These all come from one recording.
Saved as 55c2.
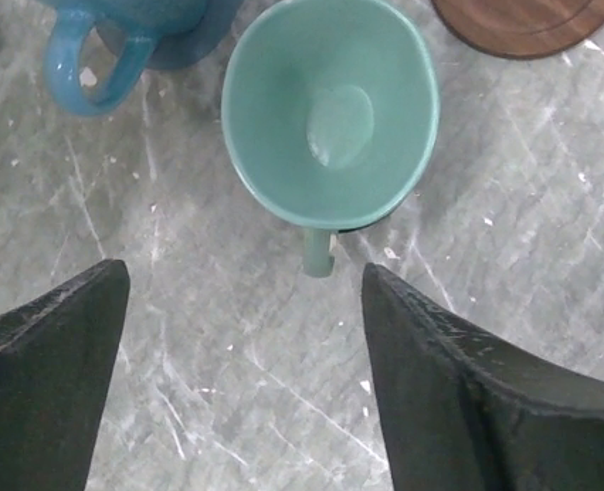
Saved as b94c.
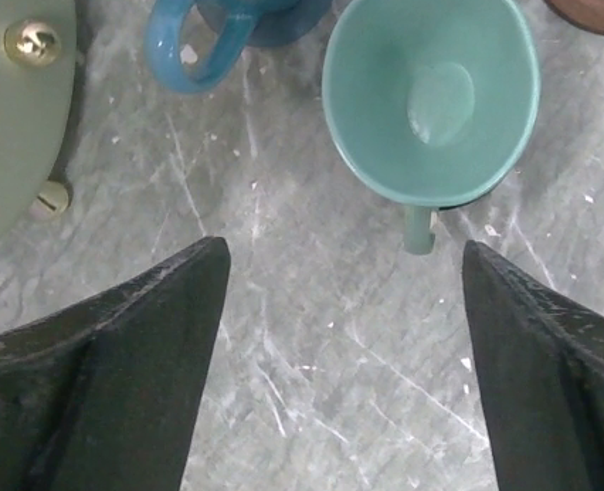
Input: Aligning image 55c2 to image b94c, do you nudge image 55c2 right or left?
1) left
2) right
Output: 2
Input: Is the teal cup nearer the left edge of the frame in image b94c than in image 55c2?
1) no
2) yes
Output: 1
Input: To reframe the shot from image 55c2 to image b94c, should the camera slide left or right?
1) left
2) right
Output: 1
